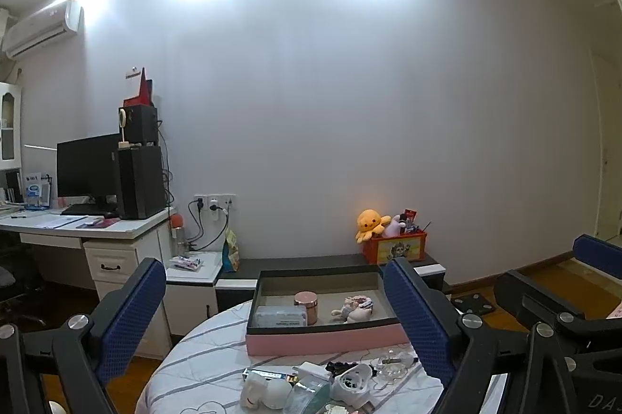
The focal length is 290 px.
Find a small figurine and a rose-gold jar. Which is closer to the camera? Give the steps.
Small figurine: at (372, 225), depth: about 142.4 cm
Rose-gold jar: at (306, 298), depth: about 50.0 cm
Depths: 50.0 < 142.4
Answer: rose-gold jar
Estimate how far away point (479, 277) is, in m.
1.586
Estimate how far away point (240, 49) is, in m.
1.543
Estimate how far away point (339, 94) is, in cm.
153.8
